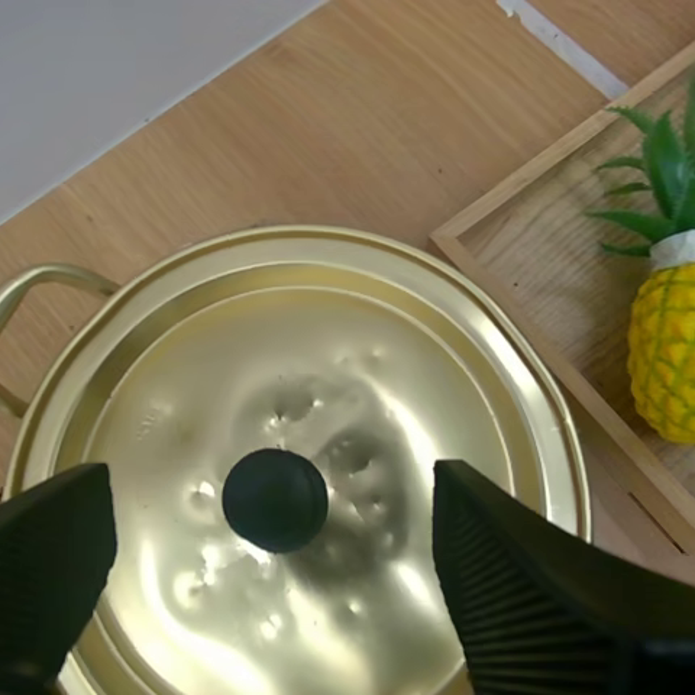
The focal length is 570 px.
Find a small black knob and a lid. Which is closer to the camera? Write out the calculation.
Small black knob: at (274, 493), depth ≈ 13.9 cm
Lid: at (326, 346), depth ≈ 17.8 cm
Depths: 13.9 < 17.8
Closer: small black knob
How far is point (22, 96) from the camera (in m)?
0.302
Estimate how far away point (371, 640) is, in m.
0.154
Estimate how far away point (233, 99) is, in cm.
29.0
